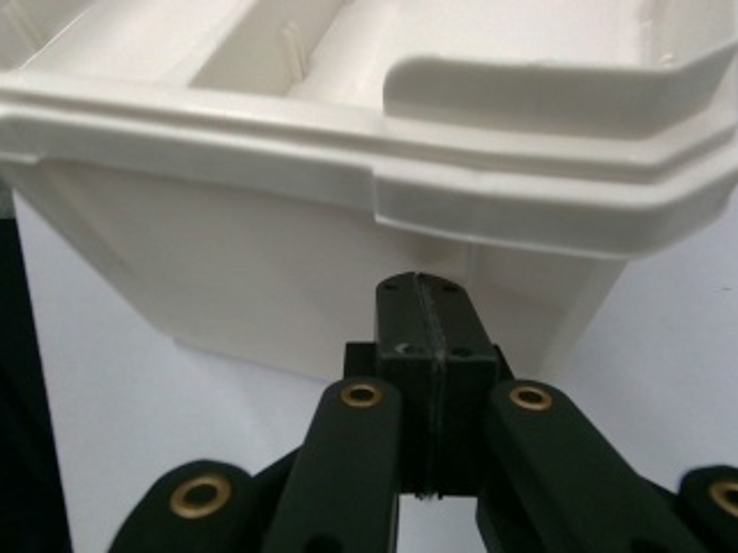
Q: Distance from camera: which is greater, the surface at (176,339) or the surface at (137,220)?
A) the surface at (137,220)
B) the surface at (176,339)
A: B)
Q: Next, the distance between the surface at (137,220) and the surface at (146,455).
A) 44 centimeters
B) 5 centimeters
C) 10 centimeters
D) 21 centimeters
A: C)
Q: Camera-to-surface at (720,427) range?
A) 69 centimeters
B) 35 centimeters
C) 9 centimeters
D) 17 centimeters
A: D)
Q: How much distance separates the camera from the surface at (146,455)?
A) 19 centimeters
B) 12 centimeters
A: A)
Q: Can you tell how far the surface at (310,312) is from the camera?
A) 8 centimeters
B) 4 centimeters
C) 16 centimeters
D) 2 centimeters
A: C)
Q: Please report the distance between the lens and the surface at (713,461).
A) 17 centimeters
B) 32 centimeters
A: A)
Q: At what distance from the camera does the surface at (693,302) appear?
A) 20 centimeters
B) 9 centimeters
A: A)
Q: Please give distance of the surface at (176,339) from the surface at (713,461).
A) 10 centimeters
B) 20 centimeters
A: B)
